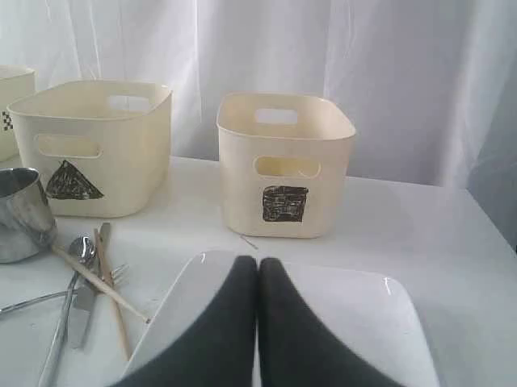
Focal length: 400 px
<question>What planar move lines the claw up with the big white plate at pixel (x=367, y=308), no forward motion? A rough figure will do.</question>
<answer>Right: 0.12m, down: 0.20m.</answer>
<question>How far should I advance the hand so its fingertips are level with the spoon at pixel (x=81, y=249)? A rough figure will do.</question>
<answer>0.33m.</answer>
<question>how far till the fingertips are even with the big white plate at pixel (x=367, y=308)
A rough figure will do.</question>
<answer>0.24m.</answer>
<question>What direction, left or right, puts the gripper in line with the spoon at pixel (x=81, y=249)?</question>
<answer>Left.</answer>
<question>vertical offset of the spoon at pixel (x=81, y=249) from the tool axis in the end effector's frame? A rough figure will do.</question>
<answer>Down: 0.18m.</answer>
